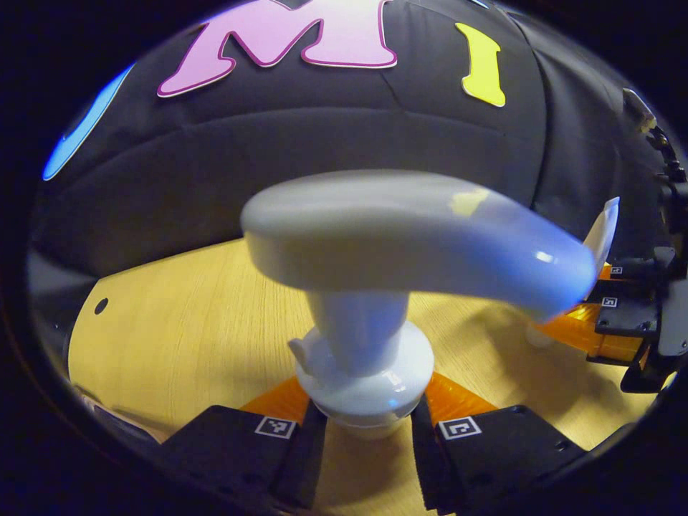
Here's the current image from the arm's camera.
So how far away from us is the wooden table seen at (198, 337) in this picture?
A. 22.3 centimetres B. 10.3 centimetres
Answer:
A
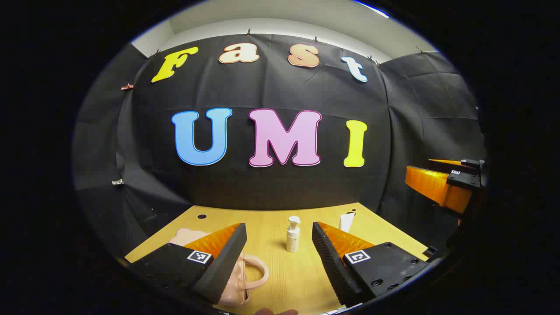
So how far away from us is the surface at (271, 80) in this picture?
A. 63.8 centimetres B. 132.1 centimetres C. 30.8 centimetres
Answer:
A
